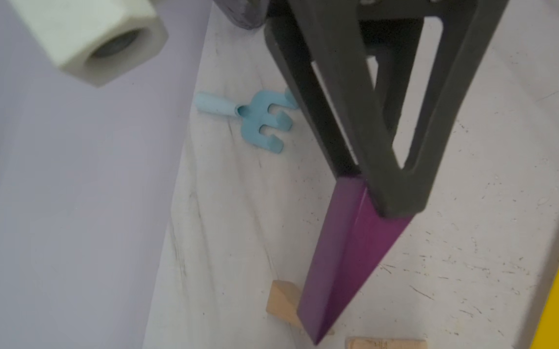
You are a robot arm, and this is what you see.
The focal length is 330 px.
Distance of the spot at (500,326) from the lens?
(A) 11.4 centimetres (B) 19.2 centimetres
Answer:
(B)
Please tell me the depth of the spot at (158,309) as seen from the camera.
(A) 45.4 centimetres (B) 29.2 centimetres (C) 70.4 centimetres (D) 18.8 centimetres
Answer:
(A)
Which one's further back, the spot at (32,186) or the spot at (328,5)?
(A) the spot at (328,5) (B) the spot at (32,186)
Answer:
(B)
